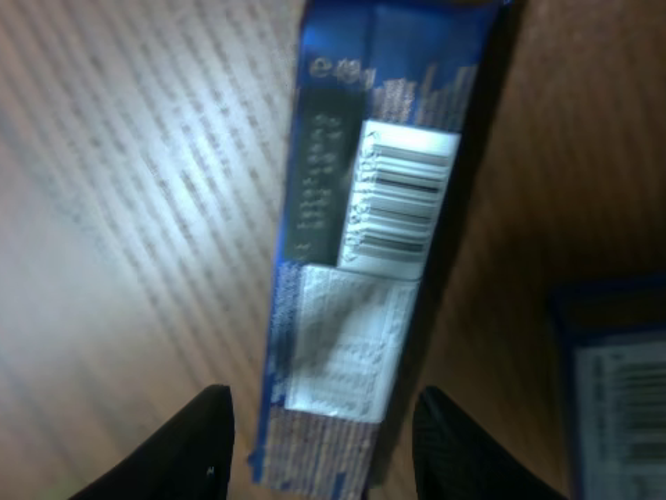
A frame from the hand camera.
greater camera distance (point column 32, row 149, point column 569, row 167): Point column 32, row 149
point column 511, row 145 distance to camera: 97 millimeters
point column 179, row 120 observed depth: 109 millimeters
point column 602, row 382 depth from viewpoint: 90 millimeters
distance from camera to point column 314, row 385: 108 millimeters
